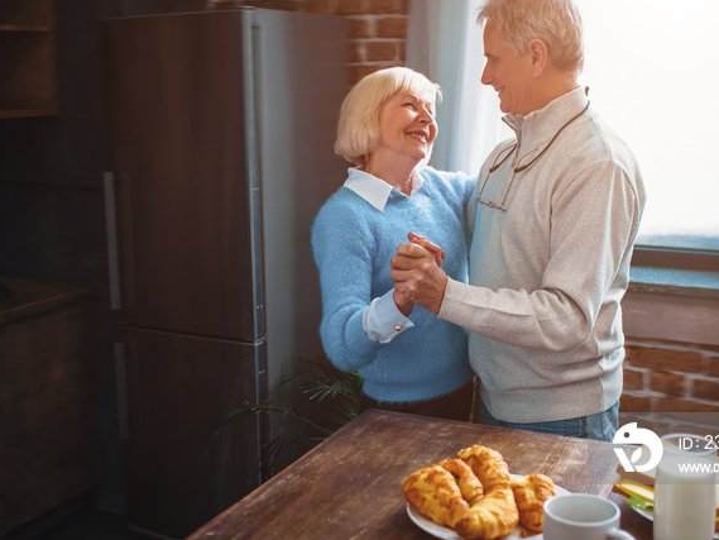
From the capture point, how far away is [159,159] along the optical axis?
2.50 meters

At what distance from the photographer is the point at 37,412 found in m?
2.77

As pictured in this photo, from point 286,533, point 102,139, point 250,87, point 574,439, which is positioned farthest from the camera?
point 102,139

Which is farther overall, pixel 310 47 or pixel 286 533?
pixel 310 47

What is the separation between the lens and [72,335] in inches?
115

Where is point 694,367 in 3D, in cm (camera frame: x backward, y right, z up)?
(-243, 102, -30)

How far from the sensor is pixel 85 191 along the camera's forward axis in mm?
2988

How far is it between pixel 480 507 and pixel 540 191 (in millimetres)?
685

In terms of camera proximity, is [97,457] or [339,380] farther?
[97,457]

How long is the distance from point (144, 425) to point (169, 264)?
22.2 inches

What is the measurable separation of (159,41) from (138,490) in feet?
4.84

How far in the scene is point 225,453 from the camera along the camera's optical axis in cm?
252

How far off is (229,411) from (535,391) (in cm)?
119

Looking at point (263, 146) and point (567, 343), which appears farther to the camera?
point (263, 146)

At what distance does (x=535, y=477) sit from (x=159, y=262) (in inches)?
66.9

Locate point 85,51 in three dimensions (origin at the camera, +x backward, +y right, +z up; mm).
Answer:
(-2897, -975, 778)

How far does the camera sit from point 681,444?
1010 mm

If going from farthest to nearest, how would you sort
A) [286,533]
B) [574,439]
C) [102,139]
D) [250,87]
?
[102,139], [250,87], [574,439], [286,533]

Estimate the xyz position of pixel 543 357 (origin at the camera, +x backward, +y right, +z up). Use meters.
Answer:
(-1.56, 0.36, -0.17)

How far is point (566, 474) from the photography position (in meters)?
1.27

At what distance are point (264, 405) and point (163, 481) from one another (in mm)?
545

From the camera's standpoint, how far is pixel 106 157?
104 inches

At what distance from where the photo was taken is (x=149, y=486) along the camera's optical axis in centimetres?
273
